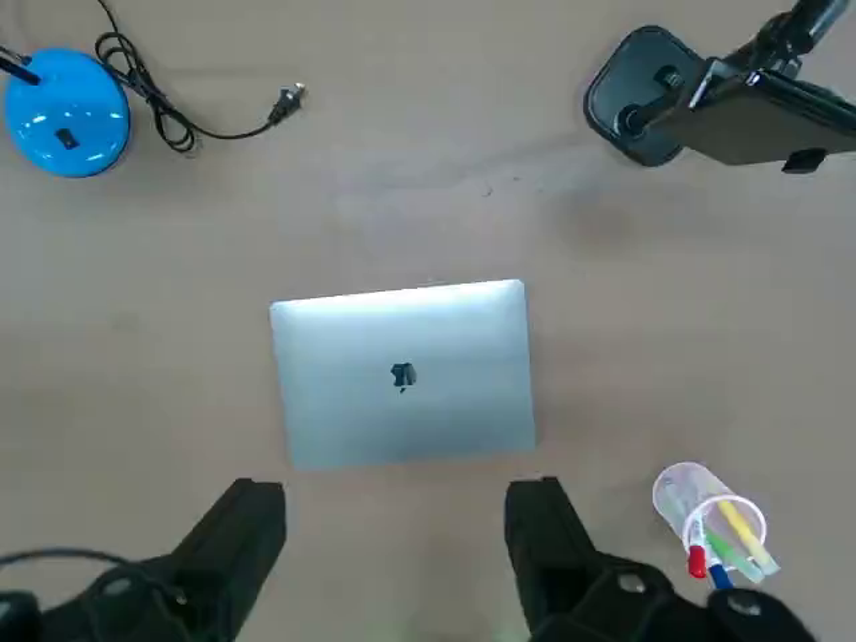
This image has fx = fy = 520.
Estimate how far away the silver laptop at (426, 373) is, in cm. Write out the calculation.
Physical size ~ 30.3 cm
Opposite edges: (281, 386), (529, 364)
Size in the image = sqrt((529 - 281)**2 + (386 - 364)**2) = 249 px
Depth = focal length * physical size / size in the image = 520 * 30.3 / 249 = 63.3 cm
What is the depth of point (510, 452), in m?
0.65
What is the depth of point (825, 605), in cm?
67.3
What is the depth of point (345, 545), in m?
0.67
